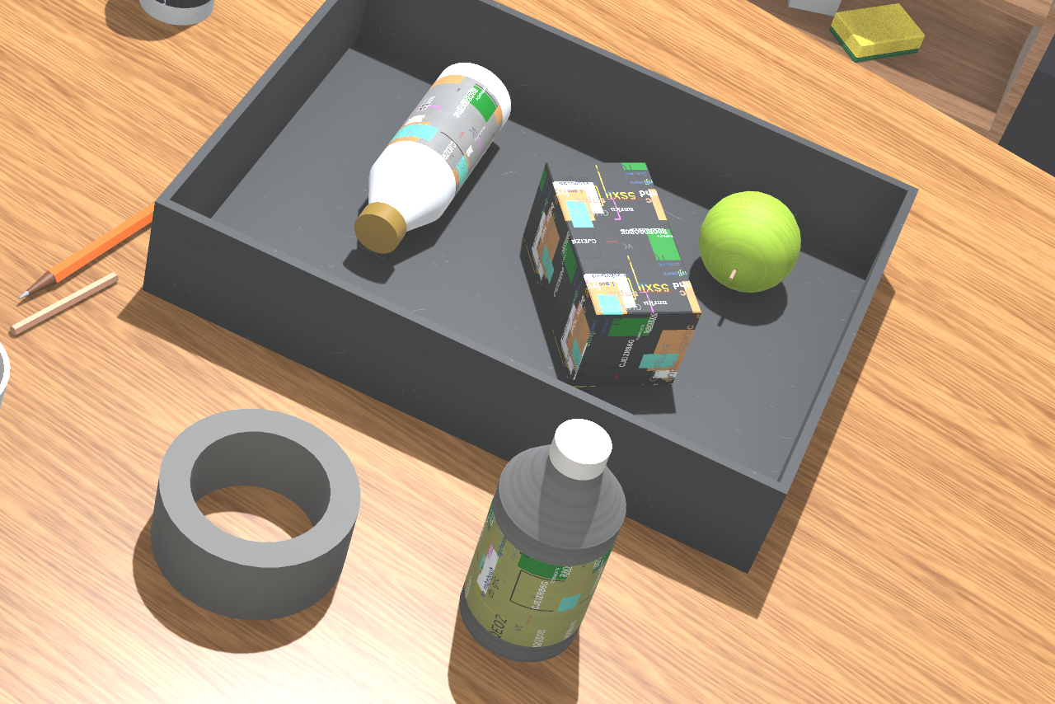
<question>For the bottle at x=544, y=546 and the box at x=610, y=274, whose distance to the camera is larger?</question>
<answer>The box sits farther back.</answer>
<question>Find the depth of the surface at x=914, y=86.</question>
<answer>2.5 meters from the camera.</answer>
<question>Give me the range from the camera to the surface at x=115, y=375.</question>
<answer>1.3 meters or so.</answer>
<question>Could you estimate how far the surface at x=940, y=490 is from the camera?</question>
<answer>The surface at x=940, y=490 sits about 1.4 meters away.</answer>
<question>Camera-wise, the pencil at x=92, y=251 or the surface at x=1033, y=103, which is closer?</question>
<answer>The pencil at x=92, y=251 is nearer the lens.</answer>
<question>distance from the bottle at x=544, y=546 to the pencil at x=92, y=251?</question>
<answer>The distance is about 0.4 meters.</answer>
